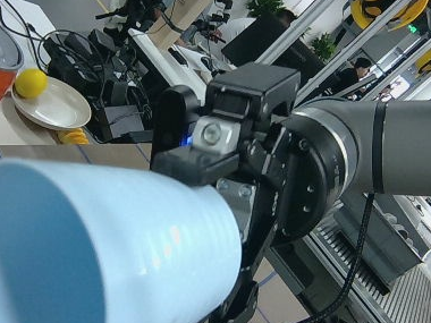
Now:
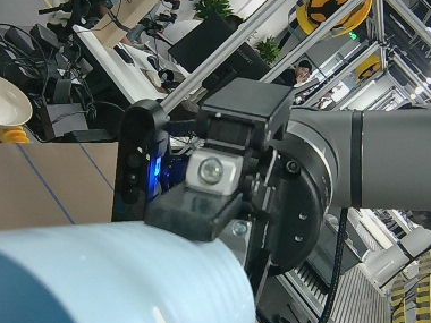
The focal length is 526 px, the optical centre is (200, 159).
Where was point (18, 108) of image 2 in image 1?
[78, 110]
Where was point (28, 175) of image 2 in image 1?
hidden
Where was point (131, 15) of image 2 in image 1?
[184, 16]
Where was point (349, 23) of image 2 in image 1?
[407, 15]
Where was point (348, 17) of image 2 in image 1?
[405, 10]
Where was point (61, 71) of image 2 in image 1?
[118, 74]
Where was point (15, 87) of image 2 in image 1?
[75, 91]
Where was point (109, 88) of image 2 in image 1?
[164, 90]
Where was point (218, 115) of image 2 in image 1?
moved
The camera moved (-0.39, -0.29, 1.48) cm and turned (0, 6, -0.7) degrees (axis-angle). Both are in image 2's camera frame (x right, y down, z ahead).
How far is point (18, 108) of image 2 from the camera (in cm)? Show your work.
In image 1: (78, 110)
Lens distortion: small
Corrected for the turn = (78, 110) rotated by (0, -6, 0.7) degrees = (19, 107)
Shift in x = 19 − 18 = 1 px, too small to triangulate
Estimated depth ≈ 126.4 cm
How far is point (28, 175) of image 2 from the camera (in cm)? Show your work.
In image 1: hidden, so can't triangulate
Estimated depth ≈ 107.9 cm
